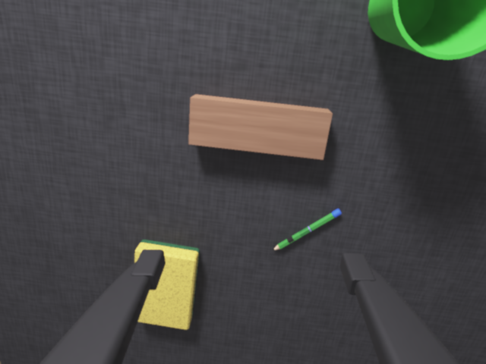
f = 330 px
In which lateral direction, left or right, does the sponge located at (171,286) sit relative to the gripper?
Left.
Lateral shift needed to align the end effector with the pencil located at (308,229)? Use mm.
Right by 65 mm.
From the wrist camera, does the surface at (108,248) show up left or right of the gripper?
Left.
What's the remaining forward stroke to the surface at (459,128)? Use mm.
206 mm.
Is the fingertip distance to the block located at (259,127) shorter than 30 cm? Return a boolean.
True
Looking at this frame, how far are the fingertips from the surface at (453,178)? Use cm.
29.8 cm.
